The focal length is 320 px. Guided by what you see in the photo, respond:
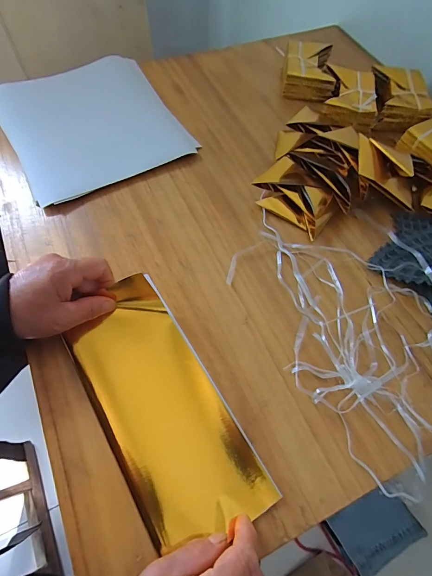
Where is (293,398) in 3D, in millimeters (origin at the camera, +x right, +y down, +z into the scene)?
(74, 106, 309)

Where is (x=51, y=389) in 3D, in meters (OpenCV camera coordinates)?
(-0.154, 0.095, 0.303)

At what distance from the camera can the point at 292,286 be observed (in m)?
0.36

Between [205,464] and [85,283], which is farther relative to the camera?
[85,283]

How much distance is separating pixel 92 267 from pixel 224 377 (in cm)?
16.3

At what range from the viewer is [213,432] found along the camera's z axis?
29.1 cm

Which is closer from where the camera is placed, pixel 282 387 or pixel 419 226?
pixel 282 387

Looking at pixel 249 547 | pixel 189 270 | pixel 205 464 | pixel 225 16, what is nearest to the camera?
pixel 249 547

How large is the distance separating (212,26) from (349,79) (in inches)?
32.25

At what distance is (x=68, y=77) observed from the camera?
50.5cm

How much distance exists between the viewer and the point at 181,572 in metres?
0.21

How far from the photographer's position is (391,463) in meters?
0.29

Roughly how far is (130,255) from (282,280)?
0.582ft

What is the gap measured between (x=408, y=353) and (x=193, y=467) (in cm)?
23.9

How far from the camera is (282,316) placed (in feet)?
1.14

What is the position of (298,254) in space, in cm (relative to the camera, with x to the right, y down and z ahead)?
(9.8, -4.0, 38.4)

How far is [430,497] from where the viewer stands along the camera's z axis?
0.77 metres

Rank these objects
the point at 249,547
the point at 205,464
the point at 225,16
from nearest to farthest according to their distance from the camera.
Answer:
the point at 249,547 → the point at 205,464 → the point at 225,16

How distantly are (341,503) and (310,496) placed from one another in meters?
0.03

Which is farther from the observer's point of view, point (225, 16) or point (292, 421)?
point (225, 16)

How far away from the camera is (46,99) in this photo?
508mm

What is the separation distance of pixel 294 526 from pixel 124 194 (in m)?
0.39

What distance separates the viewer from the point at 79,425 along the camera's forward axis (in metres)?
0.29
